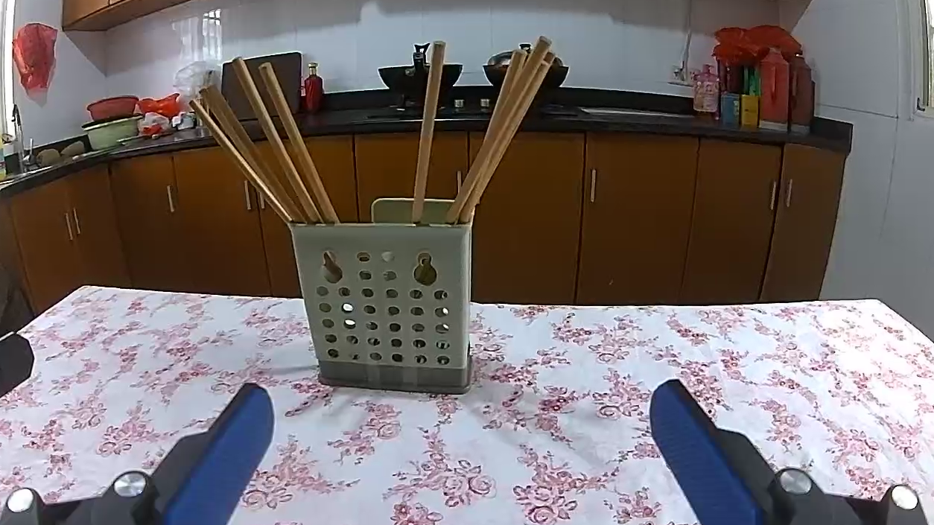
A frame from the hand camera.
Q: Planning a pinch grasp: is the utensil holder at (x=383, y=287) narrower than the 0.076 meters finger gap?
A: Nope.
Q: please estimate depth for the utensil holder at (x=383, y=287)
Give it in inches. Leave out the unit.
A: 12.9
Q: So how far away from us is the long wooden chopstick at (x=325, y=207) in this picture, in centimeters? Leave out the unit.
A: 30.5
